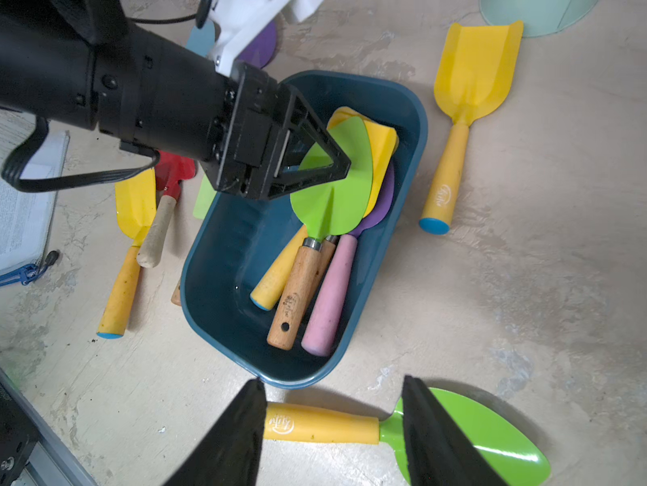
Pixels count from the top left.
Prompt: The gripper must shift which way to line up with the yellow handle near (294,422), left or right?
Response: left

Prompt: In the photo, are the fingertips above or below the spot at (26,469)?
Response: above

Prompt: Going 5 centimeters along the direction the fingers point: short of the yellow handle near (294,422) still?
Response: yes

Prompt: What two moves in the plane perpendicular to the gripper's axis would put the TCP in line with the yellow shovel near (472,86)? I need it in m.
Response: right 0.140 meters and up 0.094 meters

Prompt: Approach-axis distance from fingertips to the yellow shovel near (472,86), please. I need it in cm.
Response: 25.0 centimeters

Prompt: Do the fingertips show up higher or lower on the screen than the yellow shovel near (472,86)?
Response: lower

